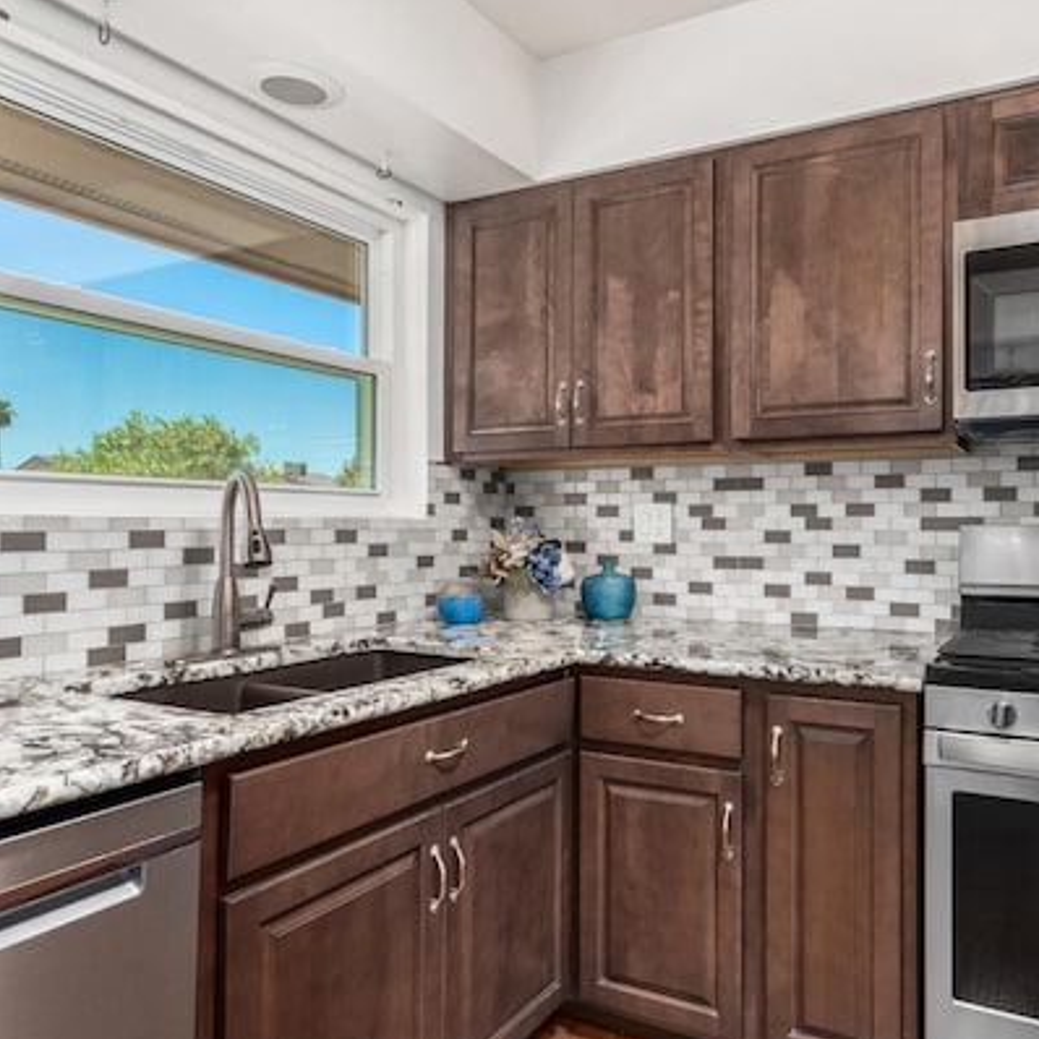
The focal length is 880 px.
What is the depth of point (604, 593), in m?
2.602
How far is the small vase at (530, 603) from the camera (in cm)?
262.7
